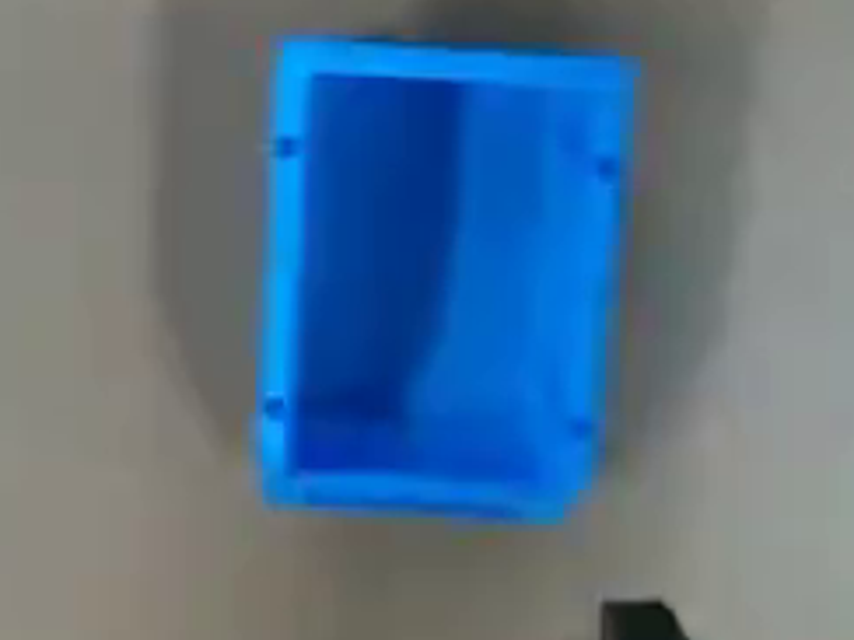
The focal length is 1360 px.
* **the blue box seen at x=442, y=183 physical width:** 11.2 centimeters
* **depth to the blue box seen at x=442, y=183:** 51.4 centimeters
